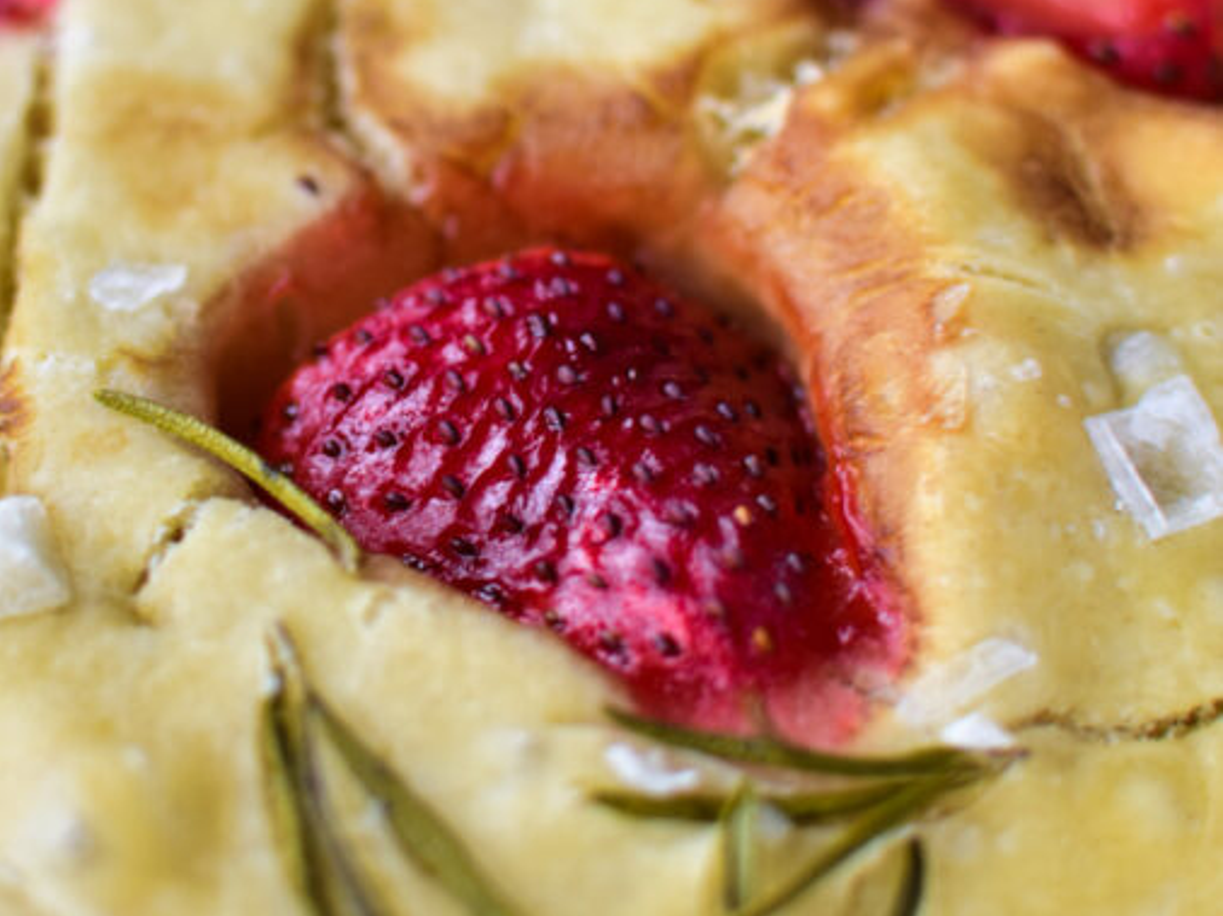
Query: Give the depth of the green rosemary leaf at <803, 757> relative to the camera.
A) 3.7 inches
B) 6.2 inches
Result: B
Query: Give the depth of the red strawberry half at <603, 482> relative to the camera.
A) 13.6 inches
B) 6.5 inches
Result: B
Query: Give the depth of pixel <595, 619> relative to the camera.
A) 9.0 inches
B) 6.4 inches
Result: B
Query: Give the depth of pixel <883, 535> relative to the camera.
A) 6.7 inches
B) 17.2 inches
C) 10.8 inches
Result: A
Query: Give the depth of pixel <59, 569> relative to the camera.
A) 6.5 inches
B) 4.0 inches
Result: A
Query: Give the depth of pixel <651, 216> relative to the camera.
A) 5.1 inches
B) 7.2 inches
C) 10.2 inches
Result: B
